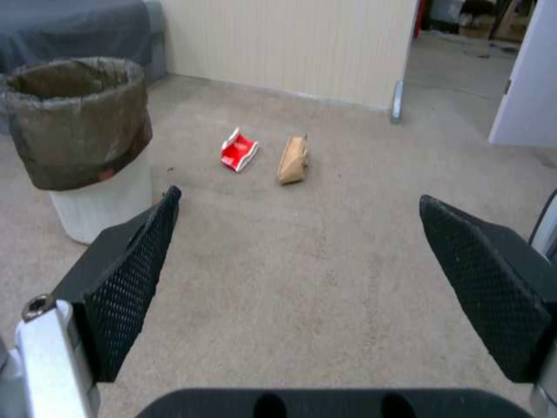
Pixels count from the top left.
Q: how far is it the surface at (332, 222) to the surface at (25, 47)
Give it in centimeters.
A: Best guess: 97.1 cm.
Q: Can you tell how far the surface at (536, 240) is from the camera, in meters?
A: Somewhere near 0.651 m.
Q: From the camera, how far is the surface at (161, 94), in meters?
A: 1.371 m or so.
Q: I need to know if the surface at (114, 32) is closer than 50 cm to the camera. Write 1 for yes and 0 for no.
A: 0
